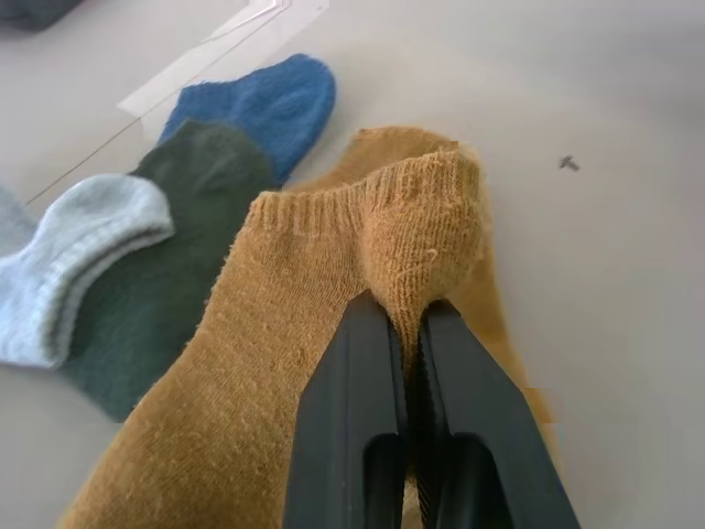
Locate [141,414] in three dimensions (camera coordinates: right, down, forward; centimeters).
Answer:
(-5.1, 3.5, 10.3)

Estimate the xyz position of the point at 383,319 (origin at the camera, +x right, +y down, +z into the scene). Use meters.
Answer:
(0.005, 0.009, 0.075)

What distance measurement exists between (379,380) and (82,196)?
178 millimetres

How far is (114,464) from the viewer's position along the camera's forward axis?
0.313 ft

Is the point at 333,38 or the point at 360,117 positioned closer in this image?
the point at 360,117

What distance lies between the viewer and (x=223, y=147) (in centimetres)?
20.9

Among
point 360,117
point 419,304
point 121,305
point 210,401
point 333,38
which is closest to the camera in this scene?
point 419,304

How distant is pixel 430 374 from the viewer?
0.221 feet

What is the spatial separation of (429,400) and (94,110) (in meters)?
0.305

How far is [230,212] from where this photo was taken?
0.186 m

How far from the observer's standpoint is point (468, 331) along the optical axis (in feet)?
0.239

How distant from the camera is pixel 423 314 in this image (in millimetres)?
78

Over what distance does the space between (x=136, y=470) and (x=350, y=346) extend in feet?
0.200

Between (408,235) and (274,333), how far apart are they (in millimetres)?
47

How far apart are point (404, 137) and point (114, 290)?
0.122m

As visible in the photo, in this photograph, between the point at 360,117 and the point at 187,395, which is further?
the point at 360,117

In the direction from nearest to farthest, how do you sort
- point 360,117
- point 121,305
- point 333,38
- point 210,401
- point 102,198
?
point 210,401 → point 121,305 → point 102,198 → point 360,117 → point 333,38

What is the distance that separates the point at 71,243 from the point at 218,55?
0.177m

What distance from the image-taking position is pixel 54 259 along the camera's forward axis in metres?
0.167

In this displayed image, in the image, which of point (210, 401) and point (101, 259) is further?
point (101, 259)

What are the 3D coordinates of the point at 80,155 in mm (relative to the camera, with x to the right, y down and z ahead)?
(-163, -67, 255)

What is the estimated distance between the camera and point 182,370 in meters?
0.111

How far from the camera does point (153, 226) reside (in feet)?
0.570
